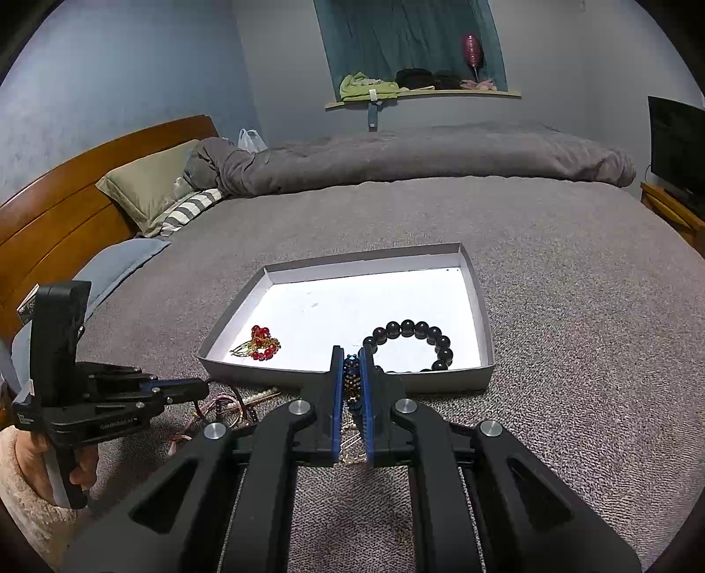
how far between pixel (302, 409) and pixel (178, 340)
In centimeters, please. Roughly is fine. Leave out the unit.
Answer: 36
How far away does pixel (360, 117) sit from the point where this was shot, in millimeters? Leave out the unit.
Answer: 1879
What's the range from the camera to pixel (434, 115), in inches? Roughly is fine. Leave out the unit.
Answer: 68
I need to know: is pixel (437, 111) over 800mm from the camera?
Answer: yes
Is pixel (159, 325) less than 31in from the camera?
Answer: yes
